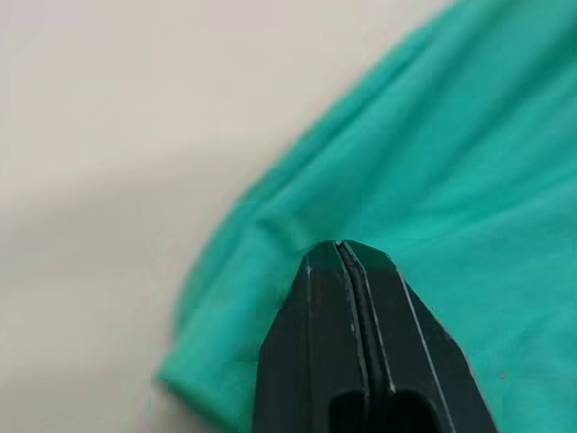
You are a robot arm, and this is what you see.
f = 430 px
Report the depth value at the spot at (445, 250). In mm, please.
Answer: Around 96 mm
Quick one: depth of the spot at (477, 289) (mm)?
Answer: Around 93 mm
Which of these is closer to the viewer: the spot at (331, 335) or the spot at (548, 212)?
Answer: The spot at (331, 335)
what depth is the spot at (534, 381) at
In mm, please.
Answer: Around 83 mm
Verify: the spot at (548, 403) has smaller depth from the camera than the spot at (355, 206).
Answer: Yep
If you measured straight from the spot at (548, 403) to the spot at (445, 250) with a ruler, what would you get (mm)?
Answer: Around 35 mm
